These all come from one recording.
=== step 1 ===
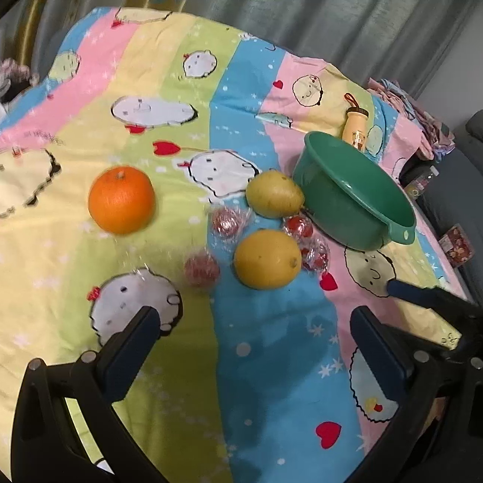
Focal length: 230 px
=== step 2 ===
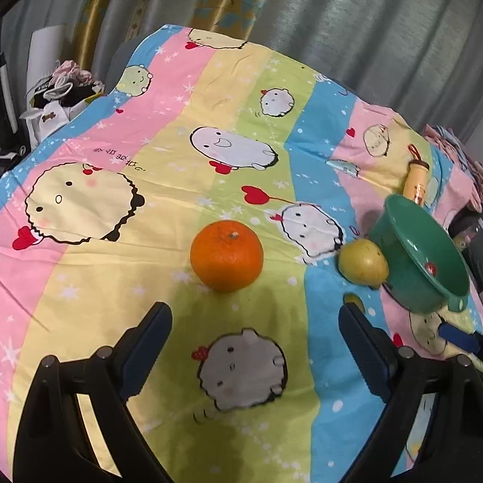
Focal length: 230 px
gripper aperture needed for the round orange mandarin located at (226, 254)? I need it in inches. Close to 2.5 inches.
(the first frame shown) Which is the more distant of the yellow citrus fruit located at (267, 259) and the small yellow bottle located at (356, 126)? The small yellow bottle is farther.
